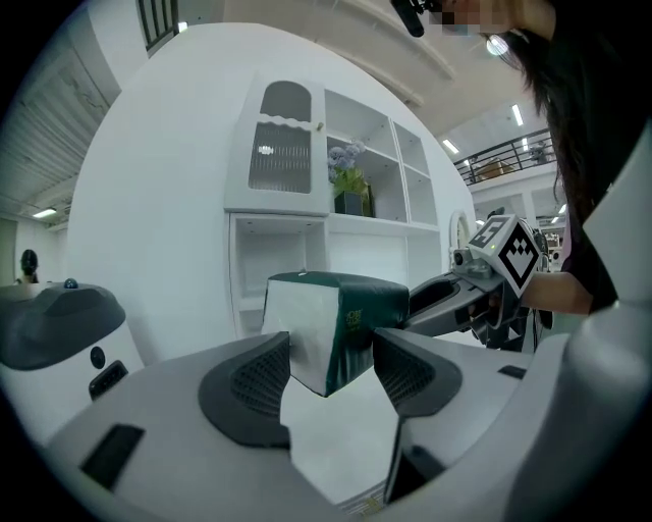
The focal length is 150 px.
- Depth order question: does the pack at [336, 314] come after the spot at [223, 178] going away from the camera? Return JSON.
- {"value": false}
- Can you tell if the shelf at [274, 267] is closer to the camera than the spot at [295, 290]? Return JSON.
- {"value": false}
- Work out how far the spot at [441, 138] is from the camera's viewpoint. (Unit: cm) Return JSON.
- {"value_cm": 329.4}
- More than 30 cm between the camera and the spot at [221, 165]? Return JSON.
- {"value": true}
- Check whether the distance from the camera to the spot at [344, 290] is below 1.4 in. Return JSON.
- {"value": false}
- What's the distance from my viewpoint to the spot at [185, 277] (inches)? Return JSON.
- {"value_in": 18.8}
